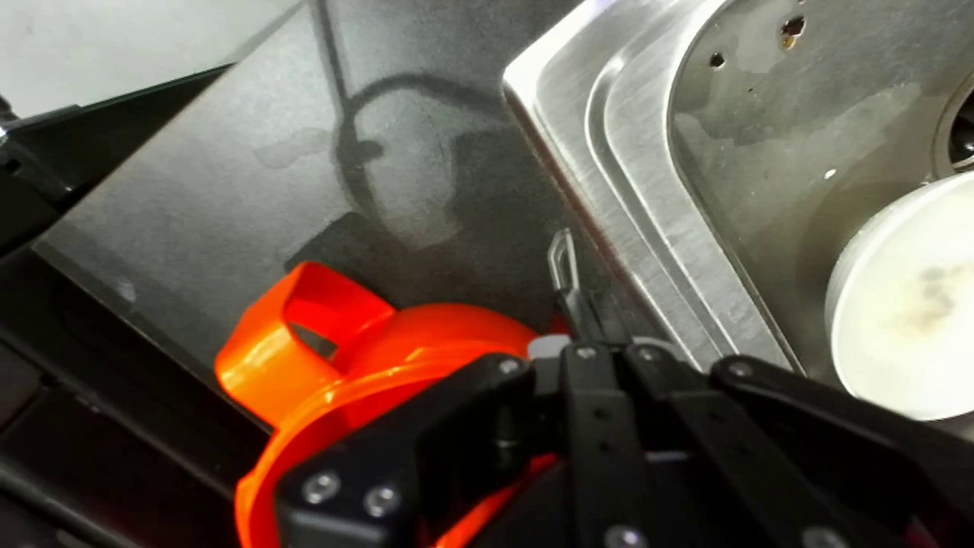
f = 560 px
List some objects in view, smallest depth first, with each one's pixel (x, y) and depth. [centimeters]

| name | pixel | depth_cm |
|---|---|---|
| orange plastic pitcher | [319, 357] | 17.3 |
| stainless steel sink | [723, 157] | 36.8 |
| white bowl | [899, 304] | 37.9 |

